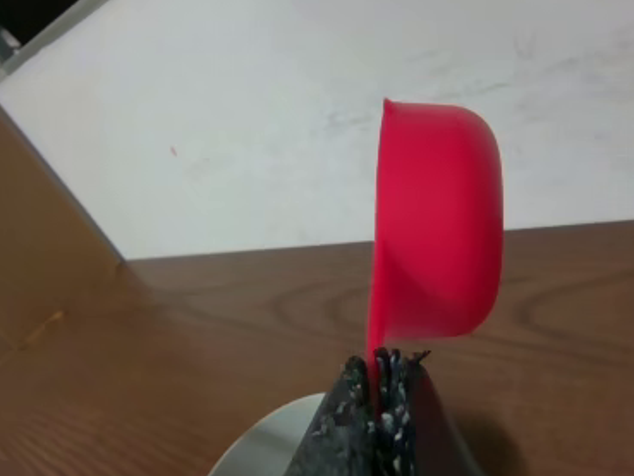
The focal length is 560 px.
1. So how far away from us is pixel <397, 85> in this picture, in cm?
47.8 cm
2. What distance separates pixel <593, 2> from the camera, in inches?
13.7 in
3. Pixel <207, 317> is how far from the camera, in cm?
69.1 cm
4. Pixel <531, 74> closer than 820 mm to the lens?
yes
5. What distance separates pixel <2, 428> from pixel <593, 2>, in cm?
79.0 cm
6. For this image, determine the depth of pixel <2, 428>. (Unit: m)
0.732 m
